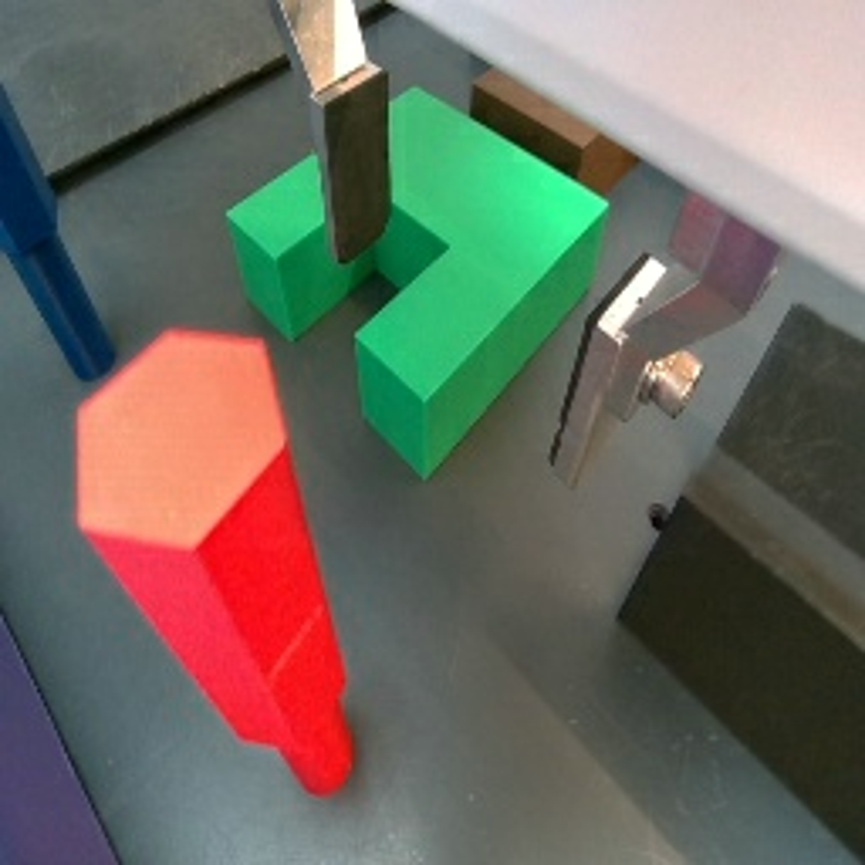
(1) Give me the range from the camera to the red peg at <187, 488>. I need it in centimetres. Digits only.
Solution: 5.1
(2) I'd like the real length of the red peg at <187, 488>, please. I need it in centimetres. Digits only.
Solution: 5.4
